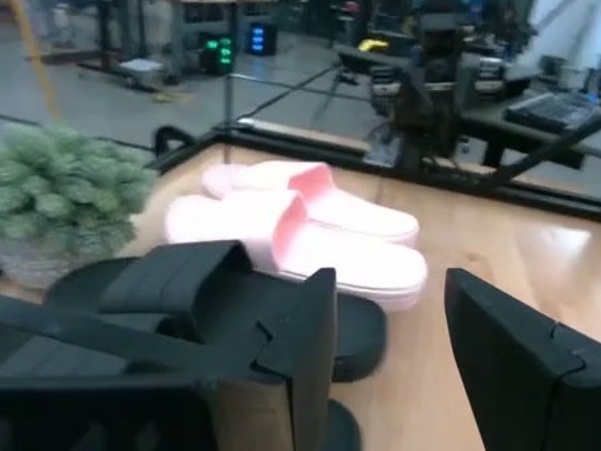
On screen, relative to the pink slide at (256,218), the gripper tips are lower.
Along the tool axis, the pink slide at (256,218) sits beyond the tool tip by 239 mm.
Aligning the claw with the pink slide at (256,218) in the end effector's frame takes 94 mm to the left and 68 mm down.
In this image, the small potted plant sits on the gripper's left.
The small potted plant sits 336 mm from the camera.
